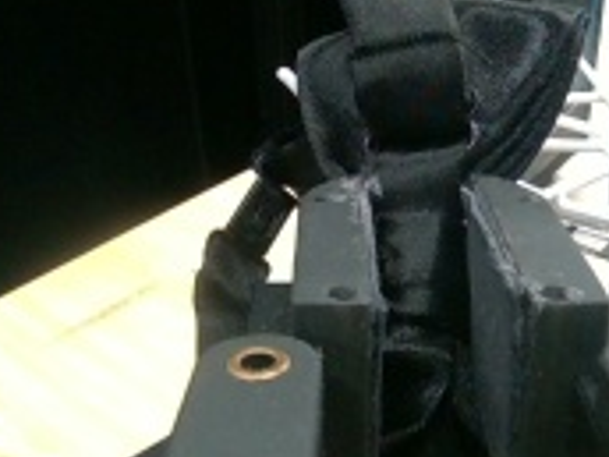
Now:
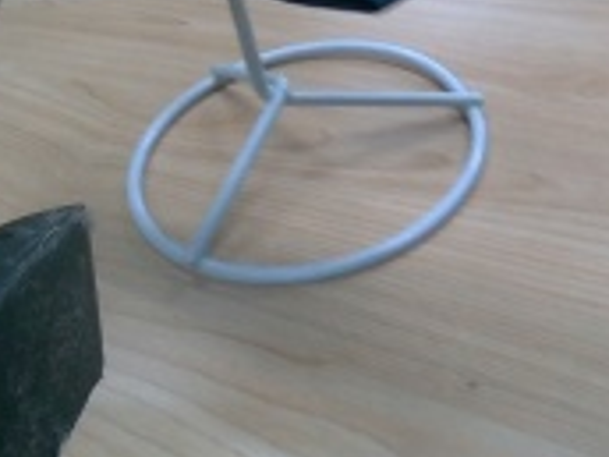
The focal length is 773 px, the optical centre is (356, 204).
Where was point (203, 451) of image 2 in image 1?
out of view
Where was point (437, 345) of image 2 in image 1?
out of view
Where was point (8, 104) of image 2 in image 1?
out of view
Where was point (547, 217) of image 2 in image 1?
out of view
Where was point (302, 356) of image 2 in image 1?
out of view
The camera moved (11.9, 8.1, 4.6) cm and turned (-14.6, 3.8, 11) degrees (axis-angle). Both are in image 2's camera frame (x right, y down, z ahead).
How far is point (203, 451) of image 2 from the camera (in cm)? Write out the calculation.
Same point in image 1: out of view, so can't triangulate
Depth by eye ≈ 20.9 cm
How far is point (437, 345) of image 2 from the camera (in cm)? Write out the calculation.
Same point in image 1: out of view, so can't triangulate
Depth by eye ≈ 22.3 cm
